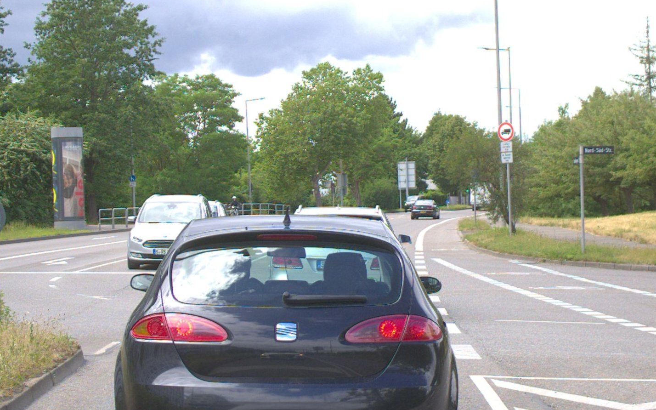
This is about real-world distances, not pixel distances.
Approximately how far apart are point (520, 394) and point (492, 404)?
0.77 meters

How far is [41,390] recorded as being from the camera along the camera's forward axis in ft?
38.5

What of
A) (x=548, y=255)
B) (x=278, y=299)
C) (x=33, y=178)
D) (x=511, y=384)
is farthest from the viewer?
(x=33, y=178)

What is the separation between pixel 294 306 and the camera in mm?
7700

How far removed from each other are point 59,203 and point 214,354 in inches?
2883

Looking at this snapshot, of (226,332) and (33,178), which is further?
(33,178)

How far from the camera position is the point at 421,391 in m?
7.25

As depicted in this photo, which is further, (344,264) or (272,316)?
(344,264)

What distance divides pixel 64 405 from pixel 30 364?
0.91 m

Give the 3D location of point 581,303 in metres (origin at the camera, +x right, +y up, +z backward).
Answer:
(3.87, -1.50, -24.17)

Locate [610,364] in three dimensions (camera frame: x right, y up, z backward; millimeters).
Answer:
(2708, -1521, -15176)

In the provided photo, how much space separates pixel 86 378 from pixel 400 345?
22.1 ft

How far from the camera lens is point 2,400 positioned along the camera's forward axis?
10928 mm

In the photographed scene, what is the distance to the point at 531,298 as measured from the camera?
25.6m

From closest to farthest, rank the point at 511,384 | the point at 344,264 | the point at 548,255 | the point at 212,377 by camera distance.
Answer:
the point at 212,377 → the point at 344,264 → the point at 511,384 → the point at 548,255

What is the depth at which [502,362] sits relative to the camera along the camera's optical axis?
15345mm

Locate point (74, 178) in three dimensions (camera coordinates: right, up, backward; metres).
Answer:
(-11.71, 1.24, -72.35)

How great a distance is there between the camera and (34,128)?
77.4 meters

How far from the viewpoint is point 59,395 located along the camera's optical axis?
486 inches

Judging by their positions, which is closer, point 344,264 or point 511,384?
point 344,264

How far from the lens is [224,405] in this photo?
712 cm

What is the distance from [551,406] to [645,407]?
710 millimetres

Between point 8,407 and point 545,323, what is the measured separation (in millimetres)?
10762
